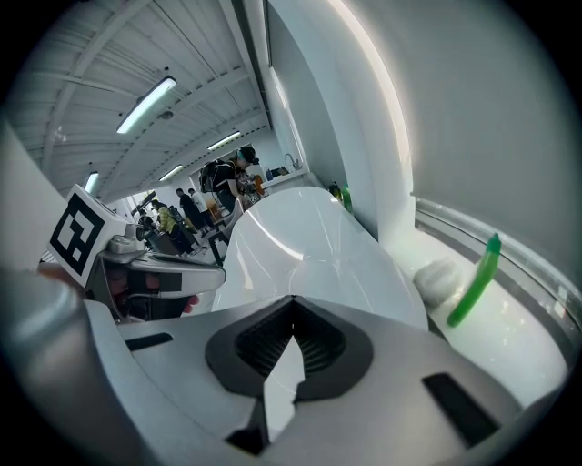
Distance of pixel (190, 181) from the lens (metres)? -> 3.75 m
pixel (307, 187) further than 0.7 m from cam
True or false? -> true
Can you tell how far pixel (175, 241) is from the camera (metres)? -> 2.34 m
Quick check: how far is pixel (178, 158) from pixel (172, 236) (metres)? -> 2.69 m
